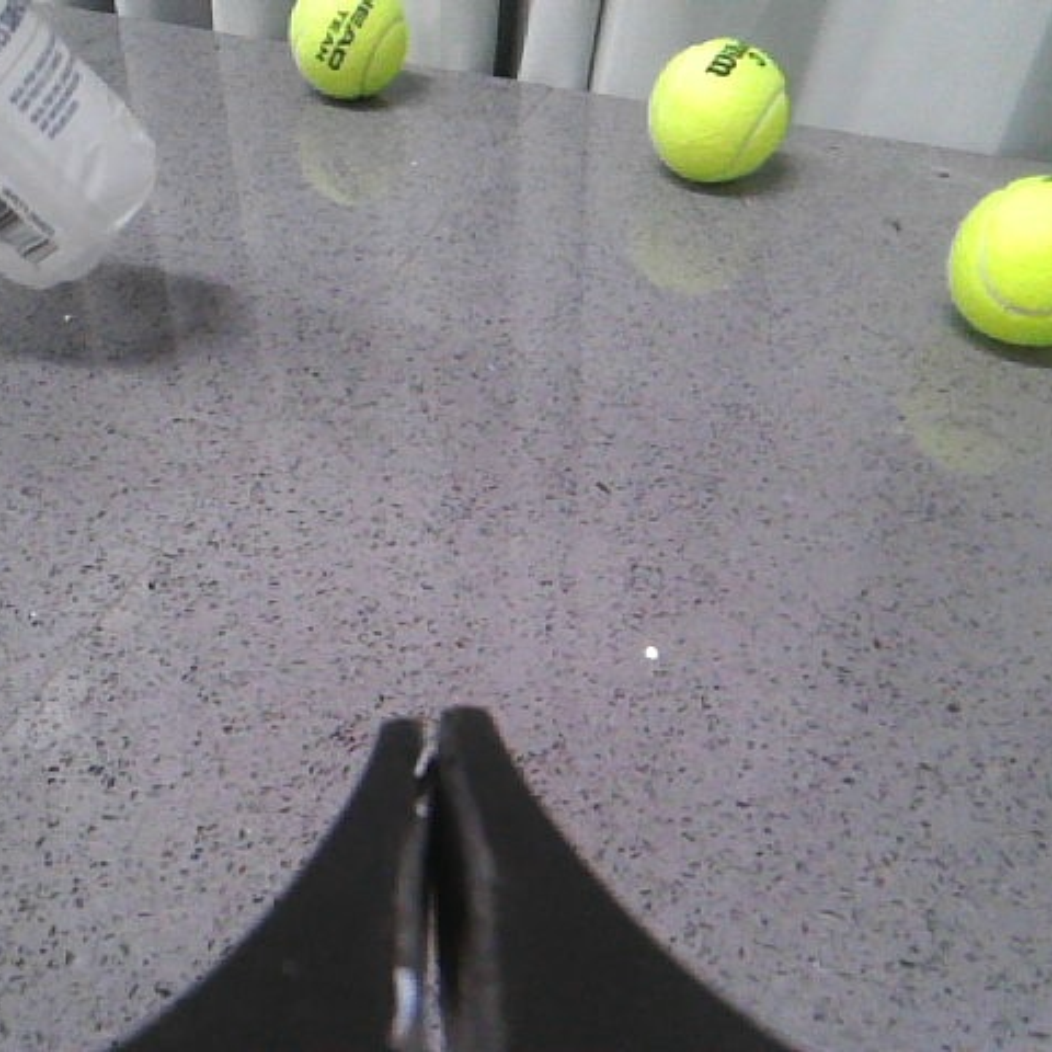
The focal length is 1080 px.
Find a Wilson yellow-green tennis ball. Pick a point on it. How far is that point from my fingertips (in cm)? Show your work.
Where the fingertips would meet: pixel (461, 797), depth ≈ 11.7 cm
Wilson yellow-green tennis ball: pixel (1046, 250), depth ≈ 40.4 cm
Forward = object depth - fingertip depth = 40.4 - 11.7 = 28.7 cm
Right of the fingertips ≈ 22.4 cm
Down from the fingertips ≈ -12.5 cm
Straight-line distance = sqrt(forward^2 + right^2 + down^2) = sqrt(28.7^2 + 22.4^2 + (-12.5)^2) = 38.5 cm
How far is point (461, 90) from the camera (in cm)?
63.9
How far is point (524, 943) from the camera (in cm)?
7.3
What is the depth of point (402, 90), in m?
0.64
